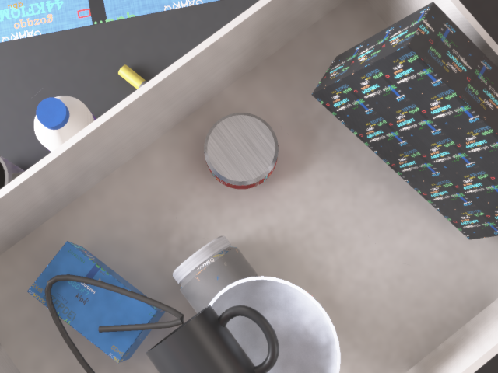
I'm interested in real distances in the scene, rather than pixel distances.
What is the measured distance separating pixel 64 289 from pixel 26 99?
0.252m

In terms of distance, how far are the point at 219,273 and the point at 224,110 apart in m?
0.211

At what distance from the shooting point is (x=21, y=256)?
33.79 inches

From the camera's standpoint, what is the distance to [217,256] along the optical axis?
784 millimetres

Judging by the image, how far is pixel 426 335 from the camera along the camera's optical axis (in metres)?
0.841

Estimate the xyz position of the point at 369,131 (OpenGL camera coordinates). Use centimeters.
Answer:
(12.5, 5.7, -77.4)

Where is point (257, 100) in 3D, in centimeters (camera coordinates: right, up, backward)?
(1.1, 10.3, -88.7)

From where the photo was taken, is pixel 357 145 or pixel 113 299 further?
pixel 357 145

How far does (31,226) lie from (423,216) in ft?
1.476

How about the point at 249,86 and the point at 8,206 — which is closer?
the point at 8,206

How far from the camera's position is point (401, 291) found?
2.785ft

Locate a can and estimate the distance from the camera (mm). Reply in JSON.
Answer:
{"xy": [241, 151], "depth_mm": 841}

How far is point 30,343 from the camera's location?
84.2 cm

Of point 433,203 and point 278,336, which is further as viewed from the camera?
point 433,203

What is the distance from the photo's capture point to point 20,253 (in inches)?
33.81

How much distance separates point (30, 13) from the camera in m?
1.657

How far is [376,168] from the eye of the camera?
87.3 centimetres

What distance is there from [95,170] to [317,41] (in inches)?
12.09
